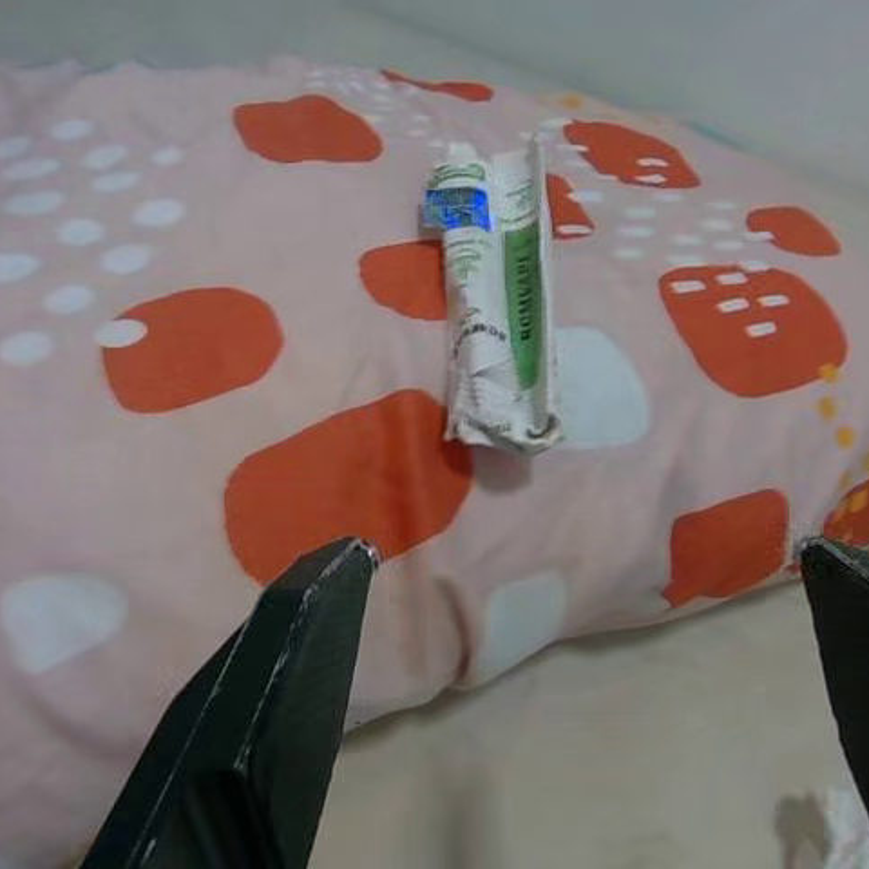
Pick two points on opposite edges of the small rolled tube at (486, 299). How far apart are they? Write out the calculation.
Real span ≈ 3.4 cm
Endpoints: (448, 303), (548, 293)
Span in pixels = √((548 - 448)² + (303 - 293)²) = 100 px
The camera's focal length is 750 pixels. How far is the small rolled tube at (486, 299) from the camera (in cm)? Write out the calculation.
Distance from the camera = focal length × real span / span in pixels = 750 × 3.4 / 100 = 25.5 cm
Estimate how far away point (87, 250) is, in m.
0.233
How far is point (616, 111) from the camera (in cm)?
43.2
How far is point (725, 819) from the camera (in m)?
0.294
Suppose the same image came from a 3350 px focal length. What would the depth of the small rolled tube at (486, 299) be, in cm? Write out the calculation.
Distance from the camera = focal length × real span / span in pixels = 3350 × 3.4 / 100 = 113.9 cm
